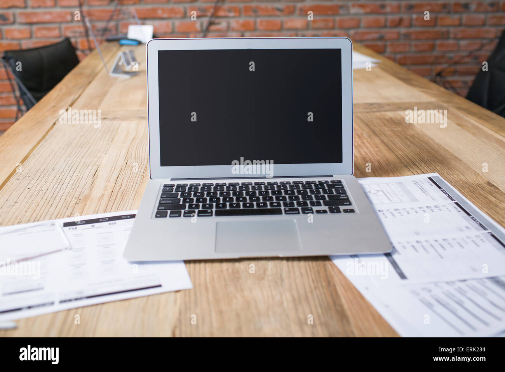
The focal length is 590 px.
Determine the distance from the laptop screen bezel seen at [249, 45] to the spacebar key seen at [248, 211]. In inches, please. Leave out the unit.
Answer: 10.4
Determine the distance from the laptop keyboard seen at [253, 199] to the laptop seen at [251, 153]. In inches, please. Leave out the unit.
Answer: 3.8
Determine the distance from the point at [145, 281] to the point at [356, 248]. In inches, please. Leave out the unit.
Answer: 10.3
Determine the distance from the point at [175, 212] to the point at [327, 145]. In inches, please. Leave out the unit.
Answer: 10.2
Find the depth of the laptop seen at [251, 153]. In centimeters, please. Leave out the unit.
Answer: 88.9
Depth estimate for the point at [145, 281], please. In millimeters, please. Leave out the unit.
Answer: 700
